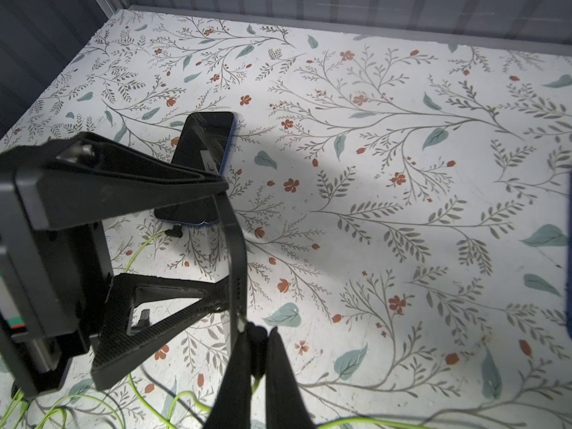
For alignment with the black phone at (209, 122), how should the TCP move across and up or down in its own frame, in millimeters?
Left: 70 millimeters, up: 44 millimeters
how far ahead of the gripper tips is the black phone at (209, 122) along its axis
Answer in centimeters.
Around 26.0 centimeters
